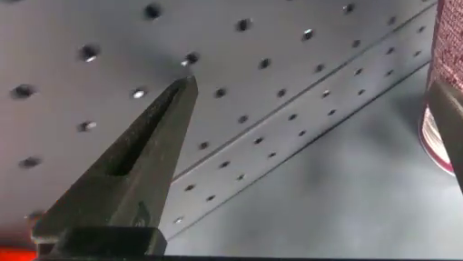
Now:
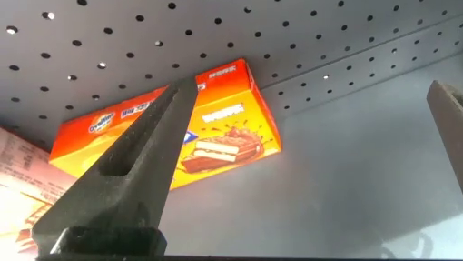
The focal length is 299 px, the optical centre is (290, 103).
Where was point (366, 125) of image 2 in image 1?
[266, 253]
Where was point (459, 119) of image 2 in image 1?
on the gripper
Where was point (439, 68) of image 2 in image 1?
[365, 119]
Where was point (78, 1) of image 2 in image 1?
out of view
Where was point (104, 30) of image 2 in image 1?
out of view
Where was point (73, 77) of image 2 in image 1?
out of view
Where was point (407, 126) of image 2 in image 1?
[330, 244]
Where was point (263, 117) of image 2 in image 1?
out of view
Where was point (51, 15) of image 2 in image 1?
out of view
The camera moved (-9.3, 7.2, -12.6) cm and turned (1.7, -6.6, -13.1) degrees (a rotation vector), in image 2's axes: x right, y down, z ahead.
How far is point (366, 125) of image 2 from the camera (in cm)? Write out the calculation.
Same point in image 1: (266, 253)
Lens distortion: small
Corrected for the turn = (266, 253) rotated by (-1.7, 6.6, 13.1) degrees = (266, 257)
Parallax in y = 257 − 125 = 132 px
Pixels from centre = 257 − 103 = 154 px
Depth = (focal length × move down − pixels from centre × move ahead) ÷ parallax = (299 × 7.2 − 154 × (-12.6)) ÷ 132 = (2152.8 − (-1940.4)) ÷ 132 = 4093.2 ÷ 132 = 31.0 cm
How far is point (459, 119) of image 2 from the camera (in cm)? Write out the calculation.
Same point in image 1: it moves with the camera, so can't triangulate
Estimated depth ≈ 10.3 cm
